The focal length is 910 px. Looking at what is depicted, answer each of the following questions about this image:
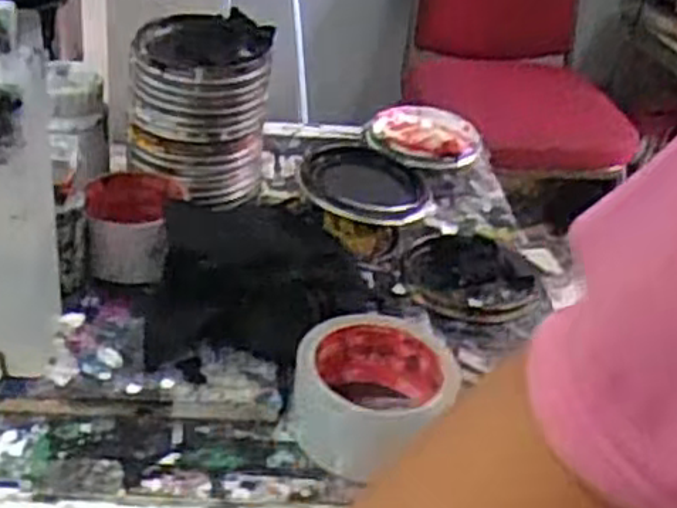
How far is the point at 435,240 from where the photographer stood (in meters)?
0.735

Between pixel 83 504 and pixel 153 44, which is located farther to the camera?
pixel 153 44

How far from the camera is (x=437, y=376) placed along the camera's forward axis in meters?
0.574

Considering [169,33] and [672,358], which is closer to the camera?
[672,358]

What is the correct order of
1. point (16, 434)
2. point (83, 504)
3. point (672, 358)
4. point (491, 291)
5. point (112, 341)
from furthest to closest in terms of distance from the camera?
1. point (491, 291)
2. point (112, 341)
3. point (16, 434)
4. point (83, 504)
5. point (672, 358)

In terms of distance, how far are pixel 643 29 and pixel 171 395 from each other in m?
1.798

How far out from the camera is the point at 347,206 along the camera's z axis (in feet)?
2.254

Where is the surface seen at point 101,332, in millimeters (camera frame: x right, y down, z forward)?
(-153, 51, 573)

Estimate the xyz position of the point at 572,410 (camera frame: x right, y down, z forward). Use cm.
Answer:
(8.0, 5.4, 32.9)

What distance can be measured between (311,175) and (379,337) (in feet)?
0.605

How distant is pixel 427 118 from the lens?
0.894 m

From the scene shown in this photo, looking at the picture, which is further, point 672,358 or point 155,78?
point 155,78

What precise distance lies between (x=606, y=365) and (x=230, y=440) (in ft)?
0.890

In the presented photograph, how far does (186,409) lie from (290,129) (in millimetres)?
405

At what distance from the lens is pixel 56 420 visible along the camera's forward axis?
52.6 centimetres

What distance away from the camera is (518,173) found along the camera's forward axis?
72.08 inches

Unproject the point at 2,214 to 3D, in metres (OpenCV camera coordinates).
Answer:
(-0.180, -0.021, 0.468)

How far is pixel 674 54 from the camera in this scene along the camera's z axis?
2.098 m

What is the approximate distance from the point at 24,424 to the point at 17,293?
0.079 meters

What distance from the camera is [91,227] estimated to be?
586 millimetres

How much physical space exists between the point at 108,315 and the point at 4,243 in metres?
0.127

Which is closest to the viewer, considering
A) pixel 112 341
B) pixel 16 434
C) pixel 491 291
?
pixel 16 434

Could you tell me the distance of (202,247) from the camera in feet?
2.053
